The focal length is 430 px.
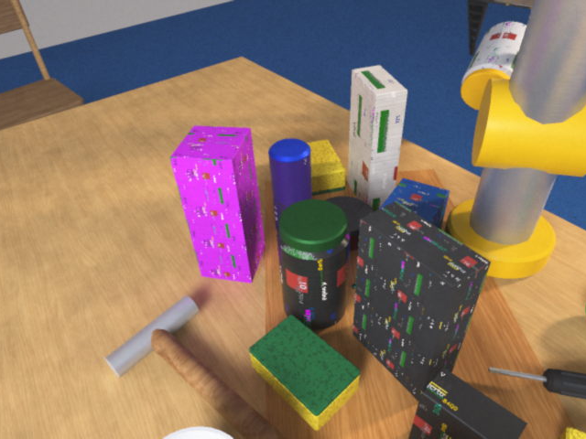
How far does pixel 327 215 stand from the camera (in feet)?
1.407

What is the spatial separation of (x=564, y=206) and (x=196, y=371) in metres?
1.813

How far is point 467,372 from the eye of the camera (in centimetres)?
44.5

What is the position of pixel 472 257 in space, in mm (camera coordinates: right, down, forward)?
(134, 28, 334)

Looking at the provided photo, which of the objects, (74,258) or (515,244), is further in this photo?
(74,258)

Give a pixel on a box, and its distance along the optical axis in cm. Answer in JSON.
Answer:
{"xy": [221, 200], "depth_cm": 46.5}

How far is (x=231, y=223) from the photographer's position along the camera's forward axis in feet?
1.588

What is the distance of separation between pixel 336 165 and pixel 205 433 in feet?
1.483

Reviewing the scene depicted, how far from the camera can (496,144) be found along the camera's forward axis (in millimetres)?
445

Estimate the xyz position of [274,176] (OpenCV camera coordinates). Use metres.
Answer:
(-0.025, -0.055, 0.546)

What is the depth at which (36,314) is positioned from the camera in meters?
0.521

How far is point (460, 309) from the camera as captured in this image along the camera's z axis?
0.347 metres

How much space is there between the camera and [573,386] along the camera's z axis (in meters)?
0.410

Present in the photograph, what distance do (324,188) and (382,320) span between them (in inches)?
11.81

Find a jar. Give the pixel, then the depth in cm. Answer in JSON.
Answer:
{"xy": [314, 262], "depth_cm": 41.2}

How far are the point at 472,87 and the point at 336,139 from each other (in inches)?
9.54

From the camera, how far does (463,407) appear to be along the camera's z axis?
0.319 m

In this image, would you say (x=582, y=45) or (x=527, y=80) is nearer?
(x=582, y=45)
